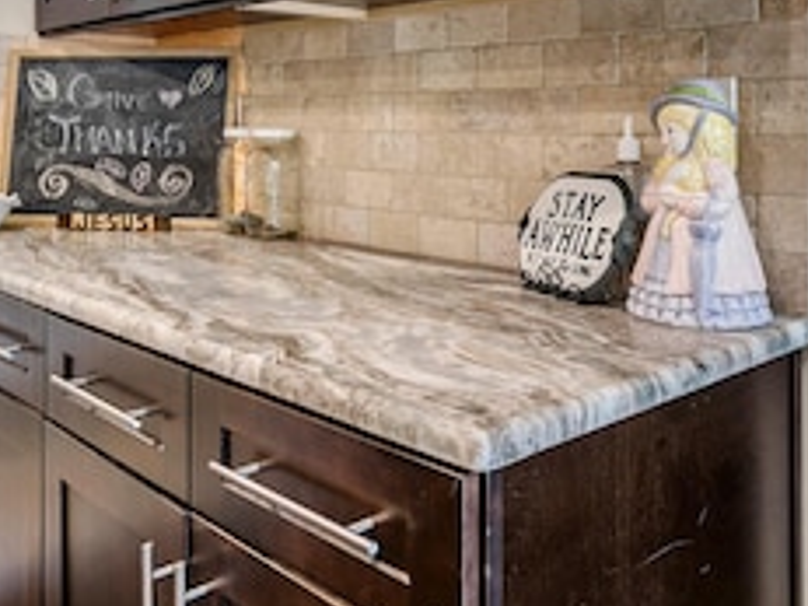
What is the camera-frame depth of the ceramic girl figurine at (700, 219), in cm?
123.8
